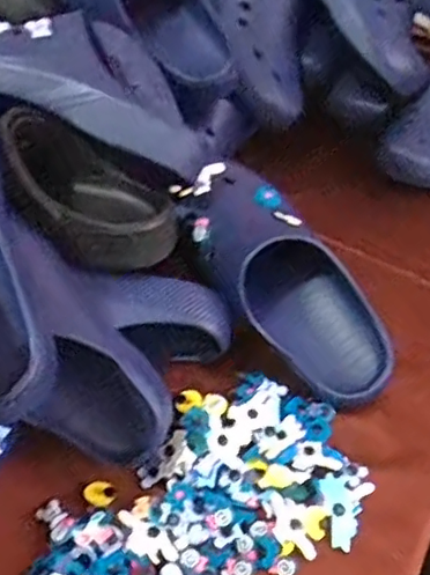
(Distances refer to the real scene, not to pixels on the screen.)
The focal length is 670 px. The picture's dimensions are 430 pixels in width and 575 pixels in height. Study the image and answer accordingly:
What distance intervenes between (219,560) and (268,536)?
0.04 metres

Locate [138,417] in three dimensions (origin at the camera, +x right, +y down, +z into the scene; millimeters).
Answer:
(-62, 105, 538)

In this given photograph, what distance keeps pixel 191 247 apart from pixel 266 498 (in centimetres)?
24.7

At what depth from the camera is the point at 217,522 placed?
541 millimetres

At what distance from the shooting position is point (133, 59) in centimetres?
73.5

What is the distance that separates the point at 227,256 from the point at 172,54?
0.25 m

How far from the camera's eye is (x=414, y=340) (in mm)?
685

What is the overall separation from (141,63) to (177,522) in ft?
1.56

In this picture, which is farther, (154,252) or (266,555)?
(154,252)

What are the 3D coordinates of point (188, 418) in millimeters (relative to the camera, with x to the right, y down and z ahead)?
(-24, 121, 613)

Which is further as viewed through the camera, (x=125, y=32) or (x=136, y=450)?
(x=125, y=32)

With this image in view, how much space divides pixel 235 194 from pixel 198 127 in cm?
18.8

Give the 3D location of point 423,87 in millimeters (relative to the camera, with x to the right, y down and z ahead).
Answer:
(278, -265, 893)

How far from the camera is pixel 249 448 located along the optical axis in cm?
59.1

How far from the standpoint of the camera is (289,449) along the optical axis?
0.59 meters

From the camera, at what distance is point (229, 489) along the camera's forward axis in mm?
563

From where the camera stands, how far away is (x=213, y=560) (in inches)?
20.81

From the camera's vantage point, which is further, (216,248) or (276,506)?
(216,248)

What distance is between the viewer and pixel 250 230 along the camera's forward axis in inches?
25.45

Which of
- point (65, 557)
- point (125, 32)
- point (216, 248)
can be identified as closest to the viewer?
point (65, 557)

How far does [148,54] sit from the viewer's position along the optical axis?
0.74 metres

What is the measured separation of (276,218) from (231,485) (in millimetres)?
251

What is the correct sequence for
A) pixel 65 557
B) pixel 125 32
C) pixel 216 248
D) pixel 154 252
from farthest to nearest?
1. pixel 125 32
2. pixel 216 248
3. pixel 154 252
4. pixel 65 557
